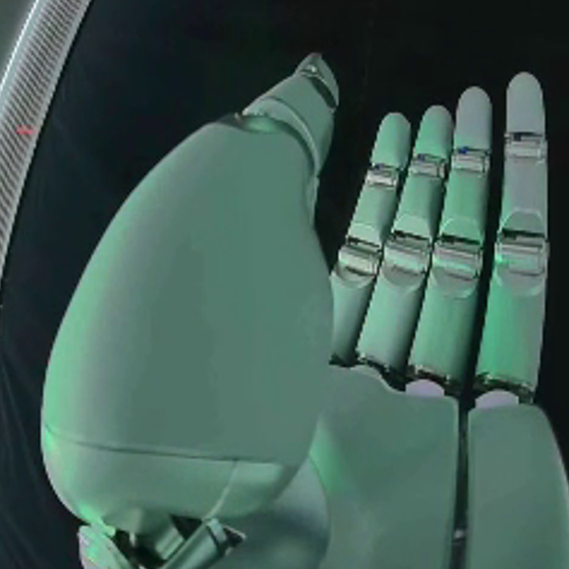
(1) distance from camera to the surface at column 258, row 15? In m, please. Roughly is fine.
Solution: The distance from the camera to the surface at column 258, row 15 is 0.71 m.
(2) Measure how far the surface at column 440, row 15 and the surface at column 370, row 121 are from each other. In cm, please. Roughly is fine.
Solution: Going straight from the surface at column 440, row 15 to the surface at column 370, row 121 covers 26 cm.
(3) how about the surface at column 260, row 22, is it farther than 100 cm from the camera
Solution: no
